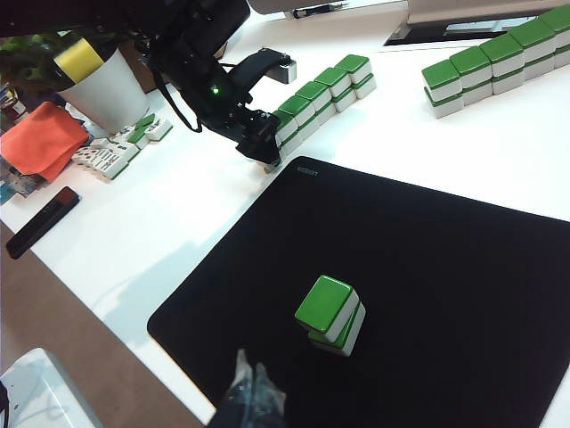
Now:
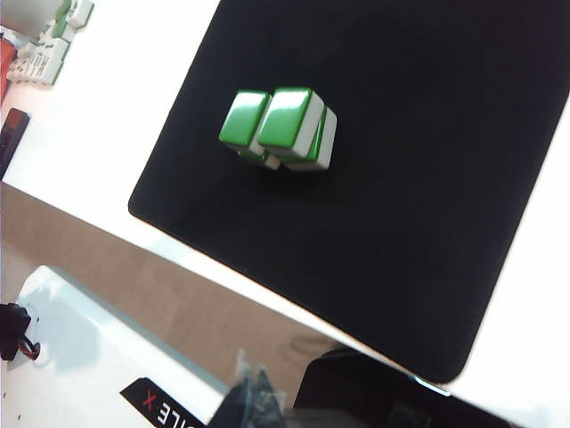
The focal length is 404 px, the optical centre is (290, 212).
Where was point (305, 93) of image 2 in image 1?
[347, 288]
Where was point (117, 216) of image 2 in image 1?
[134, 326]
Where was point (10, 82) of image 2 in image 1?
[72, 161]
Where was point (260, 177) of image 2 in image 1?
[284, 340]
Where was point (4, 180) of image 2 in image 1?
[33, 248]
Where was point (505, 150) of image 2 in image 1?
[509, 398]
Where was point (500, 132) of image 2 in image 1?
[506, 380]
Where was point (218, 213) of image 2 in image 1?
[235, 361]
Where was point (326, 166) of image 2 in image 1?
[348, 354]
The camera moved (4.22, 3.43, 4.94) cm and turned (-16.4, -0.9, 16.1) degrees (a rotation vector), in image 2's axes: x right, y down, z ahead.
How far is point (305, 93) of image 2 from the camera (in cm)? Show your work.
In image 1: (347, 288)
Lens distortion: small
With the camera's turn undone = (347, 288) rotated by (16.4, 0.9, -16.1) degrees = (356, 153)
Shift in y = 153 - 93 = 60 px
Pixels from centre = 153 - 212 = -59 px
Depth = (focal length * move down - pixels from centre * move ahead) / shift = (404 * 3.43 - (-59) * 4.94) / 60 = (1385.72 - (-291.46)) / 60 = 1677.18 / 60 = 28.0 cm
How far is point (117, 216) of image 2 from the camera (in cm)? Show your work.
In image 1: (134, 326)
Lens distortion: small
With the camera's turn undone = (134, 326) rotated by (16.4, 0.9, -16.1) degrees = (169, 244)
Shift in x = 169 - 117 = 52 px
Pixels from centre = 169 - 290 = -121 px
Depth = (focal length * move right - pixels from centre * move ahead) / shift = (404 * 4.22 - (-121) * 4.94) / 52 = (1704.88 - (-597.74)) / 52 = 2302.62 / 52 = 44.3 cm
